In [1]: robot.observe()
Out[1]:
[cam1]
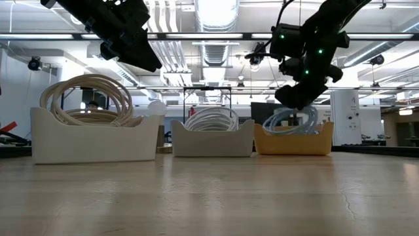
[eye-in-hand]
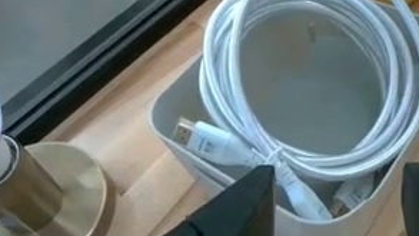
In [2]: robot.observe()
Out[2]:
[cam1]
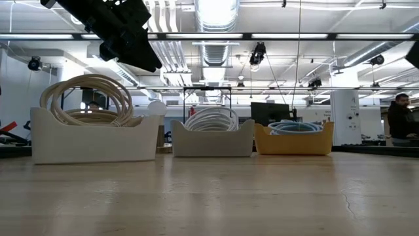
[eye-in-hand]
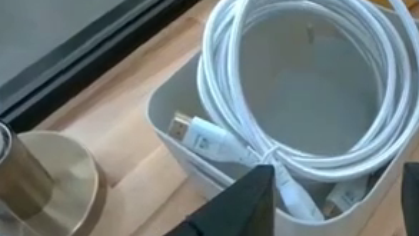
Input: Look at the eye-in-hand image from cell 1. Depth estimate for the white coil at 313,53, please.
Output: 38.2 cm
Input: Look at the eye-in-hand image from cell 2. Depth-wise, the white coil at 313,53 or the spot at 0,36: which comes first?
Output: the white coil at 313,53
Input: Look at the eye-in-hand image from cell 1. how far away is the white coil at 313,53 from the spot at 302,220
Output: 19.6 cm
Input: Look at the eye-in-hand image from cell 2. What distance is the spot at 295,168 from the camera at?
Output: 26.6 cm
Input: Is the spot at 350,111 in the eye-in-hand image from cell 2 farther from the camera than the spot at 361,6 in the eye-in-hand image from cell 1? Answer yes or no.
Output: yes
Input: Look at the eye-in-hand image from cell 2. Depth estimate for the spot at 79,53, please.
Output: 43.0 cm
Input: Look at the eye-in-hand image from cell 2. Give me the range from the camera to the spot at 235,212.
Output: 8.0 cm
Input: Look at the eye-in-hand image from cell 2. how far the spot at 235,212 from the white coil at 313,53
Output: 32.3 cm
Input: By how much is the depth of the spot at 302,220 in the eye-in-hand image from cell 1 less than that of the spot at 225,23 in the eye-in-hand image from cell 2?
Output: 7.1 cm
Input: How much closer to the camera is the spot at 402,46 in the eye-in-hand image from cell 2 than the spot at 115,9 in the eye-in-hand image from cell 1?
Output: 175.4 cm
